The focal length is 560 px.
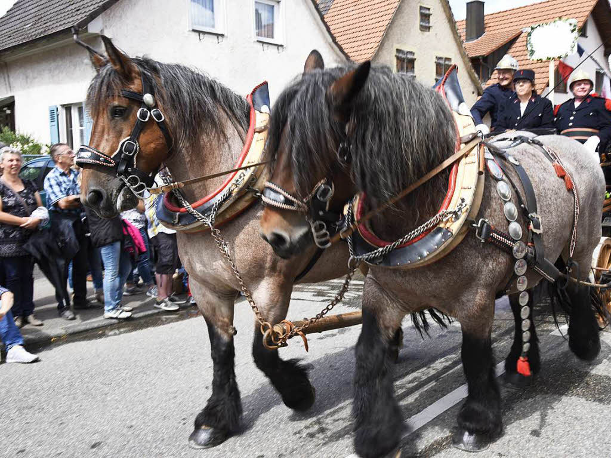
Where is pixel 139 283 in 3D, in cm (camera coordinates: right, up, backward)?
(-221, -72, -748)

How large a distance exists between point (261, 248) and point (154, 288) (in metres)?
4.43

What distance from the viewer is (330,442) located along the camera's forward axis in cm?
285

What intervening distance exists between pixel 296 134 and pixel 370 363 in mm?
1089

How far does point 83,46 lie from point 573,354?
3.62m

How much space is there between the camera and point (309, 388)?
3.13 m

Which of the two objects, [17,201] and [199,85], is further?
[17,201]

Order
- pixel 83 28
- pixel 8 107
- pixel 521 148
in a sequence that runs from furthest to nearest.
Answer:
pixel 8 107, pixel 83 28, pixel 521 148

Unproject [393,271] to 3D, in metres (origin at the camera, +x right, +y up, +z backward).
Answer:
(0.38, -0.19, -2.45)

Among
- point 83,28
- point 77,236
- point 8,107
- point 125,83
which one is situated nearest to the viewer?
point 125,83

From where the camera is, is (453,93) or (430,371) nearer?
(453,93)

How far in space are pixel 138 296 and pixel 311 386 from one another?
4259 mm

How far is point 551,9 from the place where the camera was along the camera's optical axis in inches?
825

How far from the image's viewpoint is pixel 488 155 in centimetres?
260

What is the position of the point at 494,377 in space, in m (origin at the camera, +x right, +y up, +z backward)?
(0.86, -0.67, -2.55)

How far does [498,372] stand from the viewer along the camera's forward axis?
3.62m

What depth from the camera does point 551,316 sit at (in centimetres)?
479

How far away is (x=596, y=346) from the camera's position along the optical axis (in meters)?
3.51

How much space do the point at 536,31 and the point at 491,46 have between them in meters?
14.8

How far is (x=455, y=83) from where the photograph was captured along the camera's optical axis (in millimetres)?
2777

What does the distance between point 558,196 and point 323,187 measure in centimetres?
153

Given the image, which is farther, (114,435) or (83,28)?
(83,28)

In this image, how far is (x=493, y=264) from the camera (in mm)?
2416
